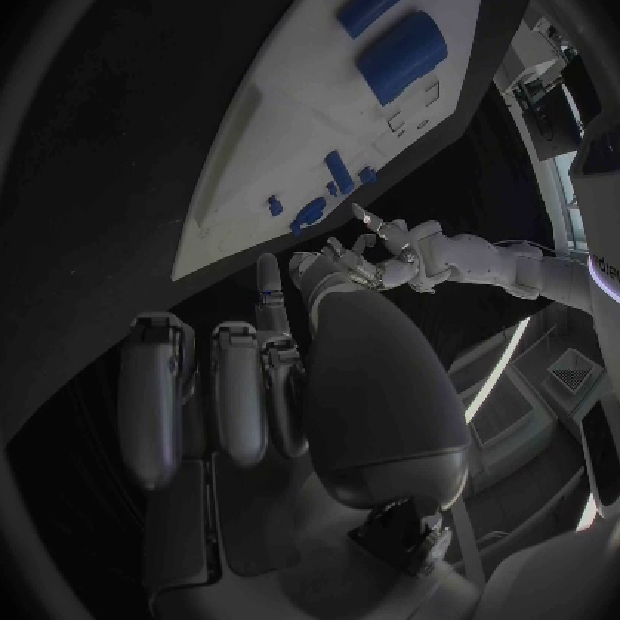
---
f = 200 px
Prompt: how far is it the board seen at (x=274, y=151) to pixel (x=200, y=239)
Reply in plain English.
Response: About 111 millimeters apart.

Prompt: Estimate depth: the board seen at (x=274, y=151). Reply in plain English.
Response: Somewhere near 125 millimeters.

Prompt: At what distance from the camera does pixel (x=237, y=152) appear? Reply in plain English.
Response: It's about 103 millimeters away.

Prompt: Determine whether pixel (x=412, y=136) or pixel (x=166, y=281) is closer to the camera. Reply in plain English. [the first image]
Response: Pixel (x=166, y=281) sits closer.

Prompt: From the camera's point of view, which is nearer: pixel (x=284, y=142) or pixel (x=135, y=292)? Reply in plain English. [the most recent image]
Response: Going with pixel (x=284, y=142).

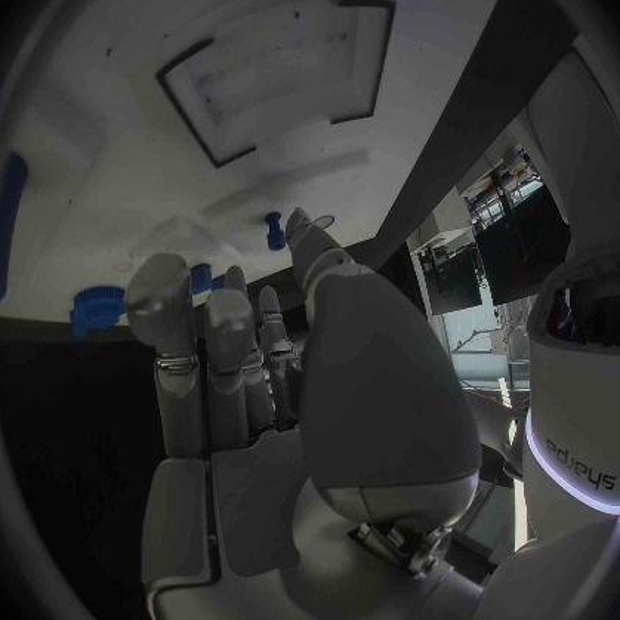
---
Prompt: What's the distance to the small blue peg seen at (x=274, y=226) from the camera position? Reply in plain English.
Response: Somewhere near 133 millimeters.

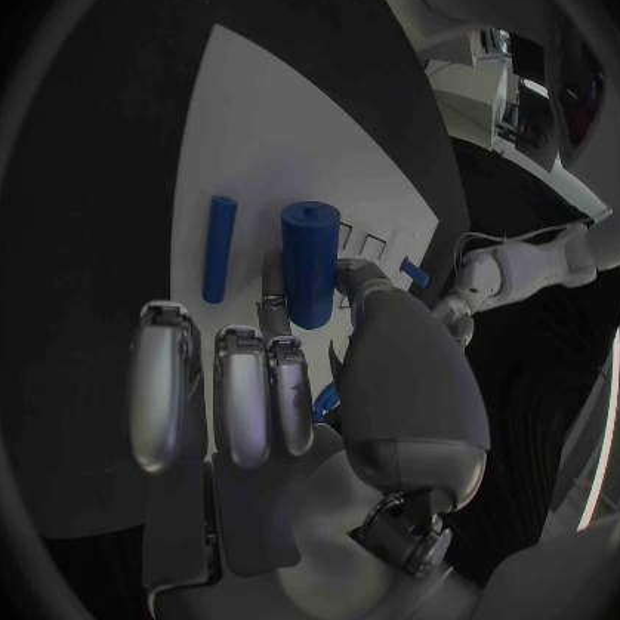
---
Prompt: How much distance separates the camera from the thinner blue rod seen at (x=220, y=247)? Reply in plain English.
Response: It's roughly 103 millimeters from the lens.

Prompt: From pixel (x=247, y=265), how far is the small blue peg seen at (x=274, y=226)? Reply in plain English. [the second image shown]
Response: ~88 millimeters

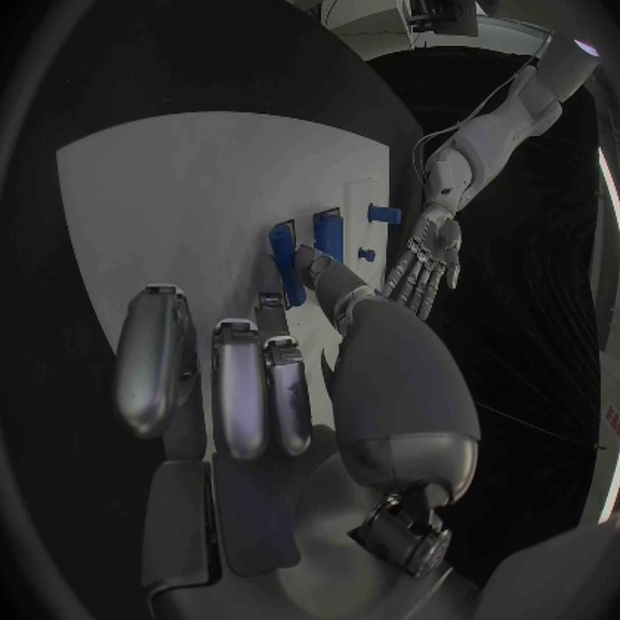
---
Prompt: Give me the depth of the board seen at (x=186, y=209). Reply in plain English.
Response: Maybe 98 millimeters.

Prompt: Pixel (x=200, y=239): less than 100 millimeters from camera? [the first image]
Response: no

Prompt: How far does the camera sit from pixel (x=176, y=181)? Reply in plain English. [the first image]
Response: It's about 110 millimeters away.

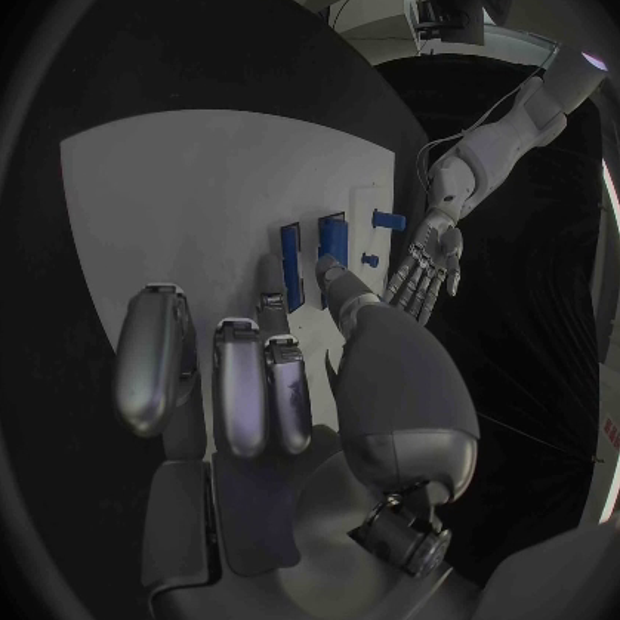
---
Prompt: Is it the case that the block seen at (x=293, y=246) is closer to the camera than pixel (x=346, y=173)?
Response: yes

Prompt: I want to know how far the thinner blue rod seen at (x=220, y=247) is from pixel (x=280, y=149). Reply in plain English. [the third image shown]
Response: About 63 millimeters, straight-line.

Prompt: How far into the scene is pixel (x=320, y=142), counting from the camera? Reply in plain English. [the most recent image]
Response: Maybe 163 millimeters.

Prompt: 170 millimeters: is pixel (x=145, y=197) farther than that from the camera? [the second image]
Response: no

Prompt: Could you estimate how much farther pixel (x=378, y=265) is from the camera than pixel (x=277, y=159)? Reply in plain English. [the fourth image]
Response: Around 188 millimeters deeper.

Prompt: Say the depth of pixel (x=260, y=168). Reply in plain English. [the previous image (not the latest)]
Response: It's 129 millimeters away.

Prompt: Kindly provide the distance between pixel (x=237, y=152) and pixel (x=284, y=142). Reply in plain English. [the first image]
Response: That's roughly 38 millimeters.

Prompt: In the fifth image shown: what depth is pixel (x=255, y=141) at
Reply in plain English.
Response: Somewhere near 118 millimeters.

